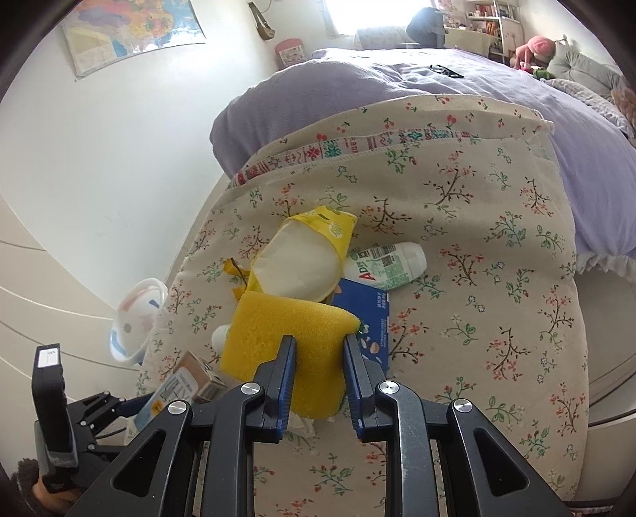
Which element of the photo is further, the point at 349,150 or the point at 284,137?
the point at 284,137

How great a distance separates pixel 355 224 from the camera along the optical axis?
0.884 feet

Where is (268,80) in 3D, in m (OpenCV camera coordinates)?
(-0.068, -0.266, 0.243)

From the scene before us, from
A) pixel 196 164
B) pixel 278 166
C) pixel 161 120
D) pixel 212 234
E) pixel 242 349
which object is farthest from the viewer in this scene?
pixel 196 164

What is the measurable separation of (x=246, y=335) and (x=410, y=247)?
0.623 feet

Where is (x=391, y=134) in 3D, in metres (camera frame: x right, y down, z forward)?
(0.075, -0.151, 0.215)

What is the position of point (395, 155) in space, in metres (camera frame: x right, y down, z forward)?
(0.078, -0.127, 0.221)

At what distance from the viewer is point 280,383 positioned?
0.270ft

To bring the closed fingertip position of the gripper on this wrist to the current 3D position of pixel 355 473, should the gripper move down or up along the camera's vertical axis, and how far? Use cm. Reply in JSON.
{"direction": "down", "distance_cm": 13.6}

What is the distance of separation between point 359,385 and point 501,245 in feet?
0.750

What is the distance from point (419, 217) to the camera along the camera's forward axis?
0.746ft

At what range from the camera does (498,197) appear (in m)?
0.210

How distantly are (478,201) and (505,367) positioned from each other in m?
0.176

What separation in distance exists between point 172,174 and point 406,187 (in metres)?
0.968

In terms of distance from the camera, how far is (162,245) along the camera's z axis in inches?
30.52

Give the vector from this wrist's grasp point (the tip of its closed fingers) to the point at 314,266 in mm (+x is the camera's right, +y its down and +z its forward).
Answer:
(-6, -48, 88)

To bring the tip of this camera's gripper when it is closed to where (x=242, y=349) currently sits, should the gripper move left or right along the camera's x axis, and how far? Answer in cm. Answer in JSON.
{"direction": "left", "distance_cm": 4.9}

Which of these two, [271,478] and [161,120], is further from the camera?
[161,120]

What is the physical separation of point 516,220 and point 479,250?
0.188ft

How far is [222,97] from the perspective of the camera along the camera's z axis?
1111 mm

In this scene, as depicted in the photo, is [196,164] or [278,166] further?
[196,164]

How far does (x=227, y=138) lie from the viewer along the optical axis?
0.975 feet

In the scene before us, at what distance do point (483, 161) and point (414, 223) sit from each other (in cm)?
11.6

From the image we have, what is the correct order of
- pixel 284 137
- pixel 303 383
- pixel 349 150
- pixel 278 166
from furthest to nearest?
pixel 278 166 > pixel 284 137 > pixel 349 150 > pixel 303 383

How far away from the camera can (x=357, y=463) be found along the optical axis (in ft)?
0.565

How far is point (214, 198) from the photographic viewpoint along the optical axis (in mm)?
1095

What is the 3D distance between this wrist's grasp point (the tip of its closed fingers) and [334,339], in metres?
0.015
